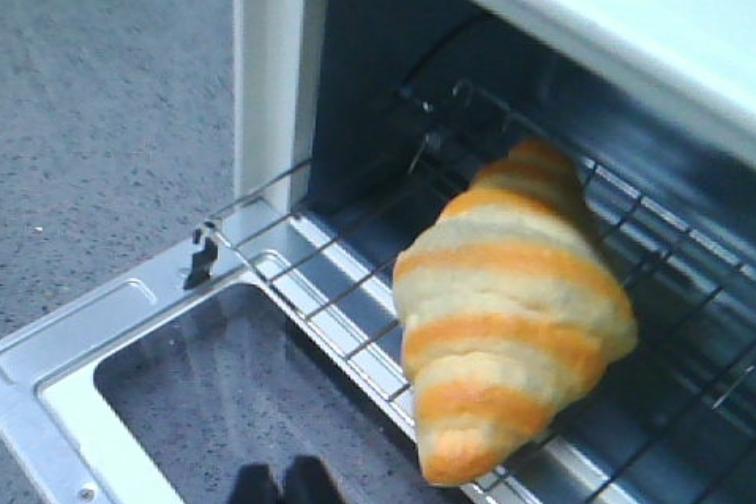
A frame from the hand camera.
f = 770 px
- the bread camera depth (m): 0.24
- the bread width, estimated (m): 0.07
